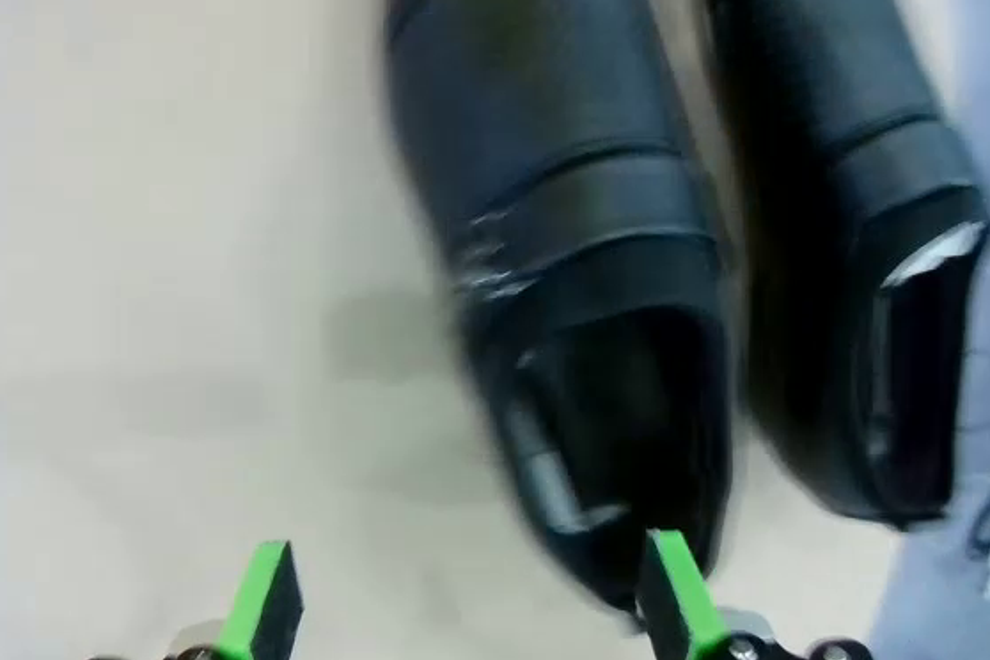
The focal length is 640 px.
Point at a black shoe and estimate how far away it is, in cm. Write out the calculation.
Pixel: (545, 137)
Edges: (453, 287), (707, 207)
Size in pixels = √((707 − 453)² + (287 − 207)²) = 266 px
Actual size ≈ 7.0 cm
Distance = focal length × actual size ÷ size in pixels = 640 × 7.0 ÷ 266 = 16.8 cm
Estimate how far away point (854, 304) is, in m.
0.163
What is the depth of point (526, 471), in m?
0.178
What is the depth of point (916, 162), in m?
0.145
